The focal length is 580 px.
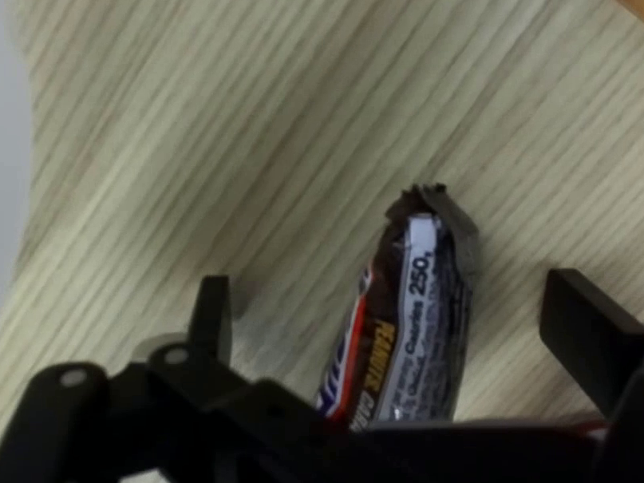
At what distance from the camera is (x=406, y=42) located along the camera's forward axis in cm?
15.2

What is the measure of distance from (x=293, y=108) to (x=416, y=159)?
0.036m

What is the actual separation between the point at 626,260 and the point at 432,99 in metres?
0.071

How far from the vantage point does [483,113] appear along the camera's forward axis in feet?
0.517

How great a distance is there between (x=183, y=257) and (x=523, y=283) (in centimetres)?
9.6

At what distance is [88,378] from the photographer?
0.103 metres

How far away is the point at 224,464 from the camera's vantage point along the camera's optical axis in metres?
0.093

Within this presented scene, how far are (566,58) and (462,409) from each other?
0.103 meters

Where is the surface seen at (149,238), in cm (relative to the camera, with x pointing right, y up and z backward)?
(-4.9, 0.1, -16.1)

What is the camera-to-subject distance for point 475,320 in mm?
172

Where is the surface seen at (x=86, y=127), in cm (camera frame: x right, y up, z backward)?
(-6.4, 3.1, -15.3)

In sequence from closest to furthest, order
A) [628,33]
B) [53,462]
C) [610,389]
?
[53,462], [610,389], [628,33]

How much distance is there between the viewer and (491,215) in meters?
0.164

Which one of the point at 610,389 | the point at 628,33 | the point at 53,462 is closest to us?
the point at 53,462

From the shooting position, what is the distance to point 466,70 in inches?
6.09

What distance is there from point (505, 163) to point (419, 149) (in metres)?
0.024

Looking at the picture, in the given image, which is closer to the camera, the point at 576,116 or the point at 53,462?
the point at 53,462

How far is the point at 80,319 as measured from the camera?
16.5cm

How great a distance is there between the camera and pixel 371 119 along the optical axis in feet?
0.513

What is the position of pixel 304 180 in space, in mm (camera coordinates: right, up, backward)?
(-5, 17, -159)

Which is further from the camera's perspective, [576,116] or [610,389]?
[576,116]
